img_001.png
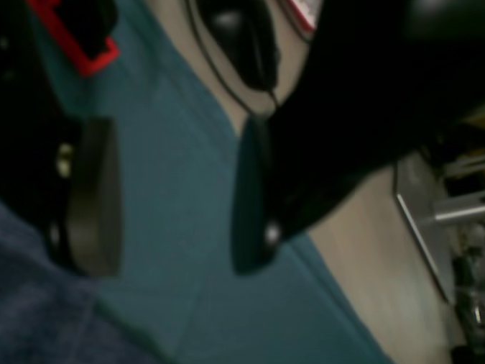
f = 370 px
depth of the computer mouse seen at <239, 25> 30.7 centimetres.
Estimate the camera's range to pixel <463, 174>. 98.3 centimetres.
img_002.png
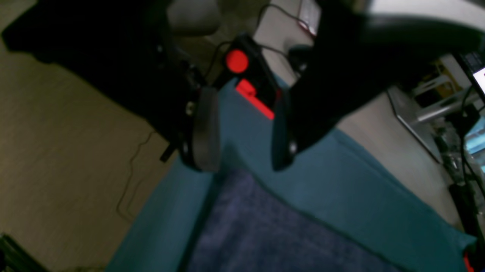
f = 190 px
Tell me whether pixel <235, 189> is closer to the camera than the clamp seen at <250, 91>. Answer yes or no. Yes.
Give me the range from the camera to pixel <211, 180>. 15.6 centimetres.
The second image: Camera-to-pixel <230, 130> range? 19.6 centimetres.
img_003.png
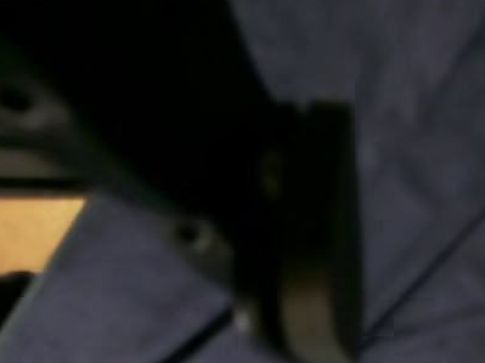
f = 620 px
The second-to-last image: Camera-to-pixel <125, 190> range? 80.6 centimetres.
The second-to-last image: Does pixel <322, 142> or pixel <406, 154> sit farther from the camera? Pixel <406, 154>.
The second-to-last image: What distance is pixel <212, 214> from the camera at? 13.7 centimetres.
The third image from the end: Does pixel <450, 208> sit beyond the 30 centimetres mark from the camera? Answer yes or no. Yes.
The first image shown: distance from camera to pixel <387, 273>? 50.9 centimetres.
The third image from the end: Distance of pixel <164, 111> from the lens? 23.5 centimetres.
